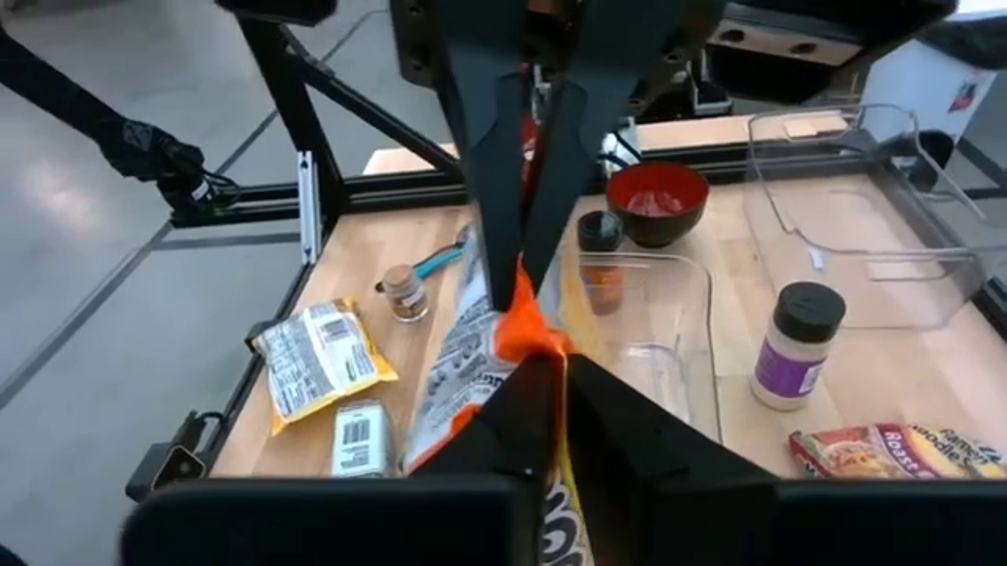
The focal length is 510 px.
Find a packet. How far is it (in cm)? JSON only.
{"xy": [326, 362], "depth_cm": 50.0}
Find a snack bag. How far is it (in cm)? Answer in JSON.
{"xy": [878, 450], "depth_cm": 35.0}
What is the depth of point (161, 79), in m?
3.704
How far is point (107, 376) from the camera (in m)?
1.787
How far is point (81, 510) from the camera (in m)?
1.402
